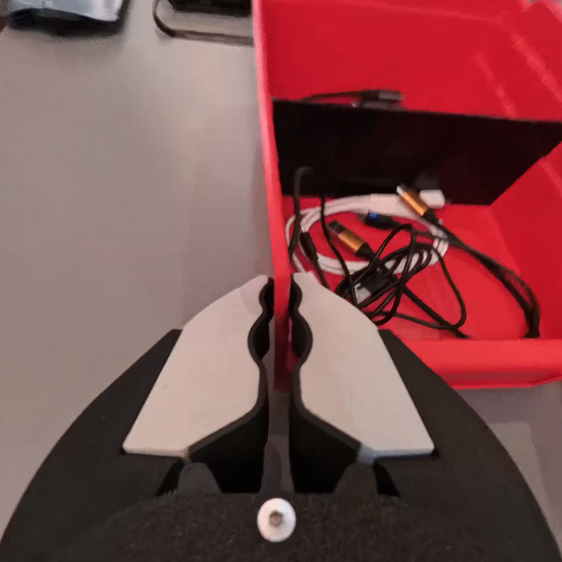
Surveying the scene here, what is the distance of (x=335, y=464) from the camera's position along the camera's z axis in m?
0.066

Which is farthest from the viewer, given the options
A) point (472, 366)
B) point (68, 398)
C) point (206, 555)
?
point (68, 398)

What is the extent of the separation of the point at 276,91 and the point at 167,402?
0.310m

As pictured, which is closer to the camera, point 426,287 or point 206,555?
point 206,555

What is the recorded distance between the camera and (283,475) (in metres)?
0.152

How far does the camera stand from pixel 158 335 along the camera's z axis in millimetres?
183

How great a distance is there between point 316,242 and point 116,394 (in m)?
0.177

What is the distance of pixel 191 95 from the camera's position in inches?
12.27

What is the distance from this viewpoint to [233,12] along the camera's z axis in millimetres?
401

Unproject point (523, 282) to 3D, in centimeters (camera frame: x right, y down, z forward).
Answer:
(16.6, 0.2, 21.5)

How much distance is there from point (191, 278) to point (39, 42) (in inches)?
12.60

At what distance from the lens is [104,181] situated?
242 millimetres

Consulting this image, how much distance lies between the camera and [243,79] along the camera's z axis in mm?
336

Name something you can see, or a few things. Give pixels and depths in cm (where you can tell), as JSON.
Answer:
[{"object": "coiled white cable", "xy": [316, 211]}, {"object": "red bin", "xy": [474, 365], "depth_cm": 13.8}, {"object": "grey table", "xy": [90, 191], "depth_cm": 23.5}, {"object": "black divider", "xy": [413, 151], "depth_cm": 21.6}]

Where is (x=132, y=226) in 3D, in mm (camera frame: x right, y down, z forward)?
(-105, -37, 224)

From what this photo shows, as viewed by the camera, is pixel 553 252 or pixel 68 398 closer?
pixel 68 398

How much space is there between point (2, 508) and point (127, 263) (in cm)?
13.6

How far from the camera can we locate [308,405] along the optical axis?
70 millimetres
